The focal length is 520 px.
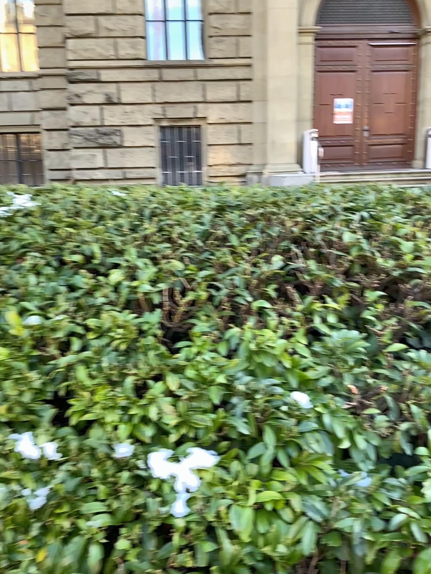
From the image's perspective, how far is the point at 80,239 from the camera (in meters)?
2.05

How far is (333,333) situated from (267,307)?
0.26 meters

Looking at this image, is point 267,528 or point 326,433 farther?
point 326,433

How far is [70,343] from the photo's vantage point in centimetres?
163

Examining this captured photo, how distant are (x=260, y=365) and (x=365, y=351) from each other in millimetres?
419

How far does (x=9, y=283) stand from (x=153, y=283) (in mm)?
517

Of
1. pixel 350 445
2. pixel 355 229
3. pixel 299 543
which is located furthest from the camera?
pixel 355 229

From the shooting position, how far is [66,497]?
1294 mm

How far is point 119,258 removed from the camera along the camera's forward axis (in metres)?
1.96

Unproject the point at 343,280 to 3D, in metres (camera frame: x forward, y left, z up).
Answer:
(2.35, -0.58, 0.03)

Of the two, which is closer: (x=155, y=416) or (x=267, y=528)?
(x=267, y=528)

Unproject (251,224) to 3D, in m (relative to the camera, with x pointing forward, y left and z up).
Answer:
(2.29, -0.16, 0.28)

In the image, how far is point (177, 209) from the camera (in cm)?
232

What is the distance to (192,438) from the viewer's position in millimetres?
1450

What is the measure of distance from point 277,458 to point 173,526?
32 centimetres

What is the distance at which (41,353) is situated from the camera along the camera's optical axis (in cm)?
161

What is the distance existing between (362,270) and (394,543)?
131cm

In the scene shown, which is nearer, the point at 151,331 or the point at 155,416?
the point at 155,416

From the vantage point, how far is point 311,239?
2.28 metres

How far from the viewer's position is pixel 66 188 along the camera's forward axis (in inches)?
98.1

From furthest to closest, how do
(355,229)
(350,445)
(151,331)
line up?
1. (355,229)
2. (151,331)
3. (350,445)

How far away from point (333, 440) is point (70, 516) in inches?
27.9

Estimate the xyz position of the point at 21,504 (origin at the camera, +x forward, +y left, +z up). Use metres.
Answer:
(1.28, 0.48, -0.54)
